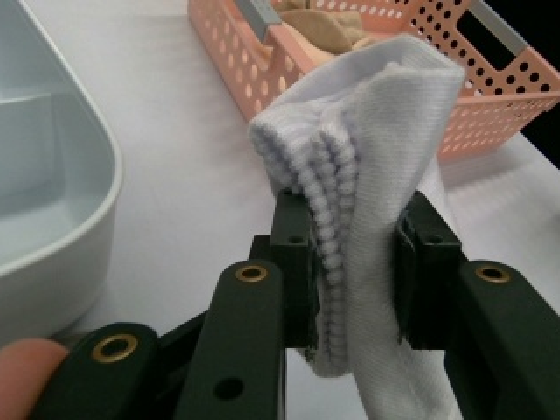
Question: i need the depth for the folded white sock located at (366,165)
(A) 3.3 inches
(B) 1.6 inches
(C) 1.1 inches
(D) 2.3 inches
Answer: A

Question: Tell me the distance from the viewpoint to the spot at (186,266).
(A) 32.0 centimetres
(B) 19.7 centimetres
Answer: B

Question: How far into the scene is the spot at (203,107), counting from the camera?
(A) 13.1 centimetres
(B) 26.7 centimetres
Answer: B

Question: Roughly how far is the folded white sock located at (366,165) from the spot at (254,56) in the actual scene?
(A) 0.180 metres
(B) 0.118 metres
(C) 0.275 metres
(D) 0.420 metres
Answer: A

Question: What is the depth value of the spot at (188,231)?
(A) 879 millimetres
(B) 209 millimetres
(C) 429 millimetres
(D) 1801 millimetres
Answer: B

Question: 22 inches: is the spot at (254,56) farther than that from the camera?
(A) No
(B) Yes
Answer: A

